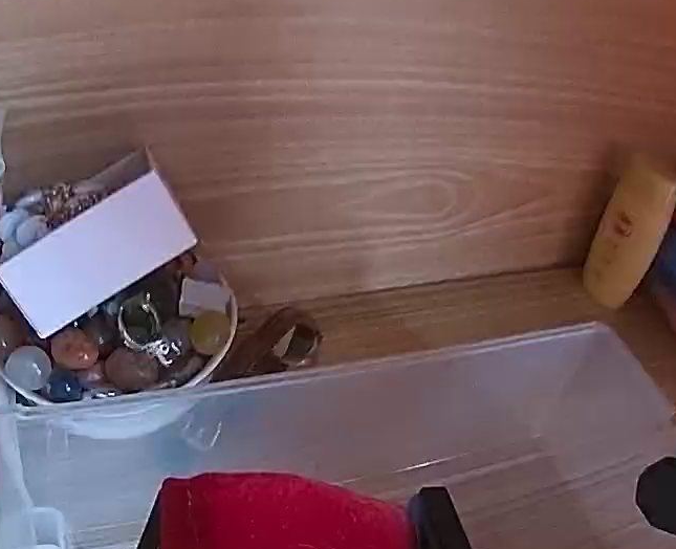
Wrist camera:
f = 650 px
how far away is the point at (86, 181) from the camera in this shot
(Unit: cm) Around 27.2 centimetres.
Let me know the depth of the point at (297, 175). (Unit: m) About 0.323 metres from the camera.
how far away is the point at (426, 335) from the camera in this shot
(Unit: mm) Estimated at 365 millimetres.
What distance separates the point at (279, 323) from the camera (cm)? Around 31.6 centimetres.
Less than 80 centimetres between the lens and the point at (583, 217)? Yes
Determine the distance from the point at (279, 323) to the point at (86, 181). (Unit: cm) Roughly 11.5 centimetres.
